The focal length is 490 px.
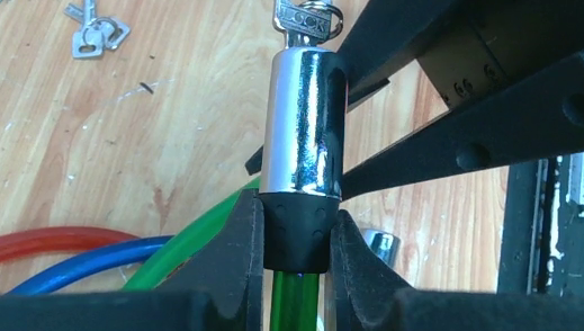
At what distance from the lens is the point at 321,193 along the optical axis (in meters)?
0.121

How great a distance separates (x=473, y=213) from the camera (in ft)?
0.975

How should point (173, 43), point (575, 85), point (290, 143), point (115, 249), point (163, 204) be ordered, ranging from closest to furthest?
1. point (575, 85)
2. point (290, 143)
3. point (115, 249)
4. point (163, 204)
5. point (173, 43)

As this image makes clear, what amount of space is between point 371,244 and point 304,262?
169 mm

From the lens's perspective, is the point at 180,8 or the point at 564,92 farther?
the point at 180,8

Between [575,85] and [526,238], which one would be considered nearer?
[575,85]

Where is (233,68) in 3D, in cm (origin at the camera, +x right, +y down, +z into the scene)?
(-3.6, -6.0, 29.8)

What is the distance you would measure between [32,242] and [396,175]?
0.199 m

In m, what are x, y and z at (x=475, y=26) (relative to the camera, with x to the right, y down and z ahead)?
(0.052, -0.040, 0.135)

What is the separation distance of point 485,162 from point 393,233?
0.547ft

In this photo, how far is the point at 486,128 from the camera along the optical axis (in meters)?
0.119

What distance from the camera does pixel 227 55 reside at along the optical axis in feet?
0.983

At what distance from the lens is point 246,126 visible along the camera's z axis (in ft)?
0.954

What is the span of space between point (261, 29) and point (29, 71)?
0.453ft

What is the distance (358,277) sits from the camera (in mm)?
89

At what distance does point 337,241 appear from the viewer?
0.365ft

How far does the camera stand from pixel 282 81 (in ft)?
0.417

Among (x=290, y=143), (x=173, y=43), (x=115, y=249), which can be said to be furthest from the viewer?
(x=173, y=43)

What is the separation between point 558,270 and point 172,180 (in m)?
0.241

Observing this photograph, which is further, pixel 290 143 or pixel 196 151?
pixel 196 151

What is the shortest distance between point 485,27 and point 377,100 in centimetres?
17.5

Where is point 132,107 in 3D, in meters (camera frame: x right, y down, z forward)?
(-0.093, -0.034, 0.284)

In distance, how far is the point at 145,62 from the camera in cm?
29.2
